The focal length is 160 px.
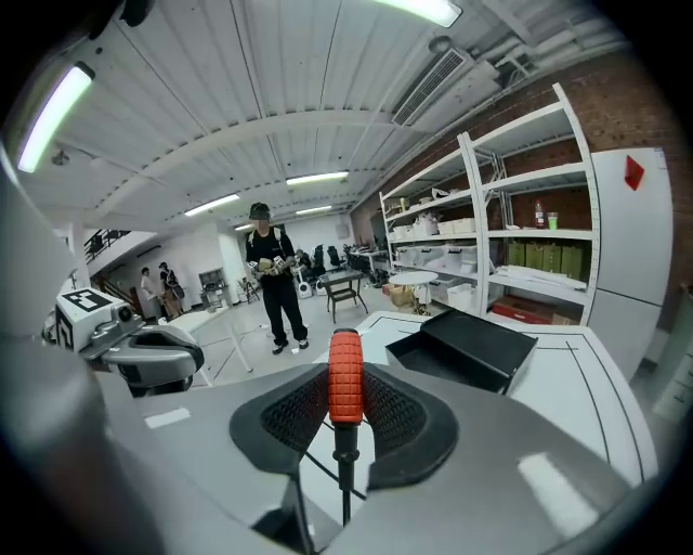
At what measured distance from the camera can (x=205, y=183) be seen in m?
2.298

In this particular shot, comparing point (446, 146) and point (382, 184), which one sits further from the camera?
point (382, 184)

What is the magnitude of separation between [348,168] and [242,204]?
3079mm

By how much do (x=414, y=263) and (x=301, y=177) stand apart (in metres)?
2.623

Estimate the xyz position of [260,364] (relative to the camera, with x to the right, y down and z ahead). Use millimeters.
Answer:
(-1010, 986, 1680)

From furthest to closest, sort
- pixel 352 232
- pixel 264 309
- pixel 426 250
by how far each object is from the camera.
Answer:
pixel 352 232 > pixel 264 309 > pixel 426 250

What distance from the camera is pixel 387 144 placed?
2.657 m

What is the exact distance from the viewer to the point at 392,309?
2551 mm

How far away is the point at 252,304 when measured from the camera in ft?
13.914

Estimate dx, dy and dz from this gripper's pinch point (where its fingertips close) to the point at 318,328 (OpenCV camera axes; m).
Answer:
(-0.397, 0.660, 2.259)

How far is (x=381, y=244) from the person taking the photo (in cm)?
445.6

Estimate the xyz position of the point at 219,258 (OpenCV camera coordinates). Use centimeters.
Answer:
(-389.6, -69.7, 427.1)

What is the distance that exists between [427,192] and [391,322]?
9.858ft

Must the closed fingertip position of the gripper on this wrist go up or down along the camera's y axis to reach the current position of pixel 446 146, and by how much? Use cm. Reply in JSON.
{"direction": "up", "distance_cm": 214.0}

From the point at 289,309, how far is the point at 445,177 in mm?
2892

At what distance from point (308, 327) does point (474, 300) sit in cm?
227.4

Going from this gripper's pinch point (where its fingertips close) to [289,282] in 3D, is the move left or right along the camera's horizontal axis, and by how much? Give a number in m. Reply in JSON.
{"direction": "left", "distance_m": 0.619}

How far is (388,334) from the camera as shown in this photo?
0.535 m

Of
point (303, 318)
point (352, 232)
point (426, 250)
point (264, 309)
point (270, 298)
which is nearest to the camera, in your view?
point (270, 298)

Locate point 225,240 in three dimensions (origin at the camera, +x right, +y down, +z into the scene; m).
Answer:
(-3.953, -1.352, 4.588)

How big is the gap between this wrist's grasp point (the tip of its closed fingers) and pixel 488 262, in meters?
1.847

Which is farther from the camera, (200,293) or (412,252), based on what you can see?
(200,293)

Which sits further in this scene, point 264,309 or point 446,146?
point 264,309

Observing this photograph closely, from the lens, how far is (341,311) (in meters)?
2.817

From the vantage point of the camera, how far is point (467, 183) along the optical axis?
5.833 feet

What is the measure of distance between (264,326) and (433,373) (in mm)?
2916

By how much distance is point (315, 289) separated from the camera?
172.41 inches
